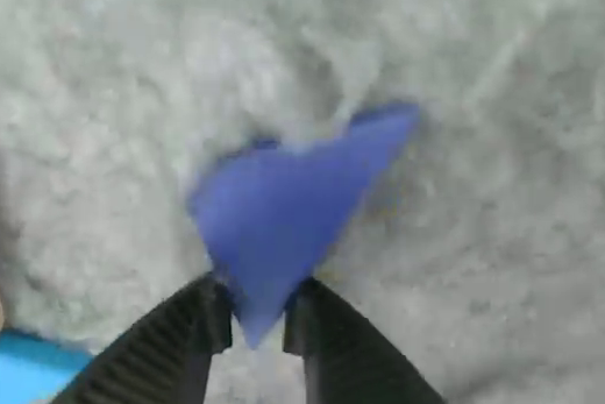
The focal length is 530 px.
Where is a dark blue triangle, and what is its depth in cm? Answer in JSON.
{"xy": [287, 200], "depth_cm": 10.5}
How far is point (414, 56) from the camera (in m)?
0.097
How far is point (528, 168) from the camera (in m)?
0.107
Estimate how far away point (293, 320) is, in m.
0.114
